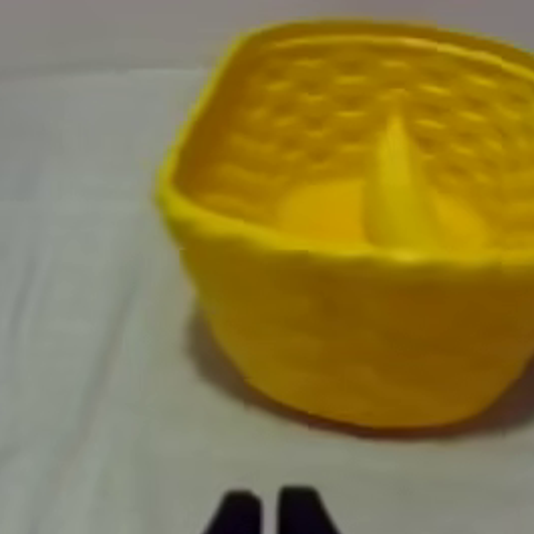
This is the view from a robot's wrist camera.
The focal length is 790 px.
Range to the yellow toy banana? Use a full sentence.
Along the camera's viewing axis, the yellow toy banana is 42.9 cm out.
